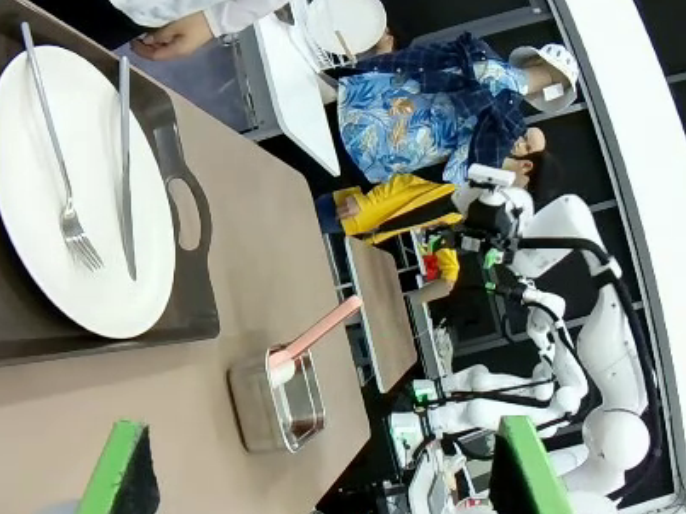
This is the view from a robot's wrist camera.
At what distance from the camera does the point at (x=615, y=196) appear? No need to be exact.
around 14 feet
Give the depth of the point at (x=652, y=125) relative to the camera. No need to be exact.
around 13 feet
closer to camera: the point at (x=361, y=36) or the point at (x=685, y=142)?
the point at (x=361, y=36)
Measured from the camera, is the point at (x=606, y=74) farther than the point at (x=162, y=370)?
yes
